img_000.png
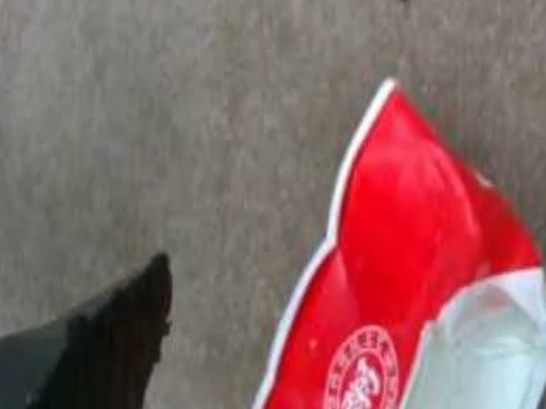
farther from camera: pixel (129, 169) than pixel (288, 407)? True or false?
True.

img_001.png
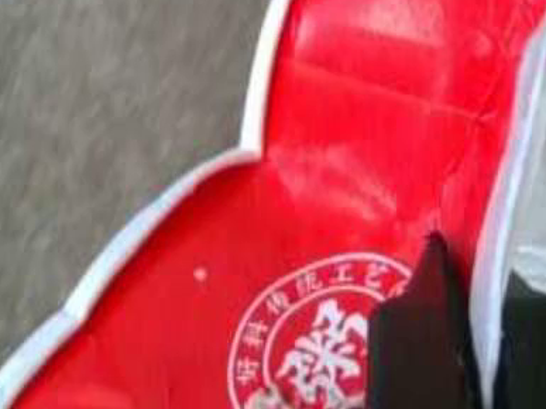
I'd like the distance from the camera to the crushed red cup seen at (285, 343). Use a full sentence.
The distance from the camera to the crushed red cup seen at (285, 343) is 154 millimetres.

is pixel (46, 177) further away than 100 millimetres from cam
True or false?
True.

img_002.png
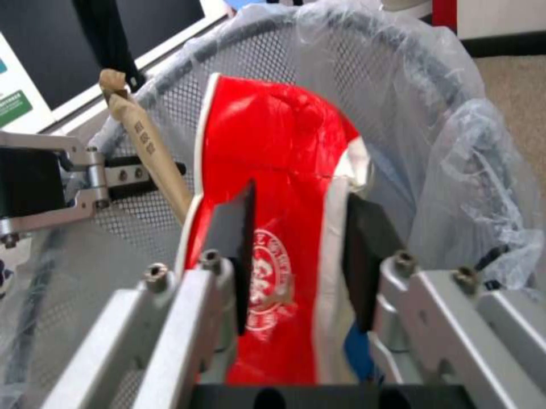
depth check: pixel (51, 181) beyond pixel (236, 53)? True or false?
False.

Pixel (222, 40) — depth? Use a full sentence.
From where the picture was taken, pixel (222, 40) is about 187 millimetres away.

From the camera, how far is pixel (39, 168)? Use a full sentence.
The camera is separated from pixel (39, 168) by 132 millimetres.

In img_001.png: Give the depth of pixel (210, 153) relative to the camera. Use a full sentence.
The camera sees pixel (210, 153) at a depth of 193 millimetres.

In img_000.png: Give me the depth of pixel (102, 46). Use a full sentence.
Pixel (102, 46) is at a depth of 400 millimetres.

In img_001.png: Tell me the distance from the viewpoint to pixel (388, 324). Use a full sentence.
The scene depth at pixel (388, 324) is 112 millimetres.

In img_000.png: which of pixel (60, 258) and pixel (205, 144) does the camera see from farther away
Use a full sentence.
Of the pair pixel (60, 258) and pixel (205, 144), the one farther out is pixel (60, 258).

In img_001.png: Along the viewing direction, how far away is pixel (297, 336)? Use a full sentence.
In camera coordinates, pixel (297, 336) has a depth of 154 millimetres.

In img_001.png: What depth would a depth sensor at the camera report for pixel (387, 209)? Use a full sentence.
By my estimate, pixel (387, 209) is 158 millimetres from the camera.

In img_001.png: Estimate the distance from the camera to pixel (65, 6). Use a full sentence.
Pixel (65, 6) lies at roughly 228 millimetres from the camera.

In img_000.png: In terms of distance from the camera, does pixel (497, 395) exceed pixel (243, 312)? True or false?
False.

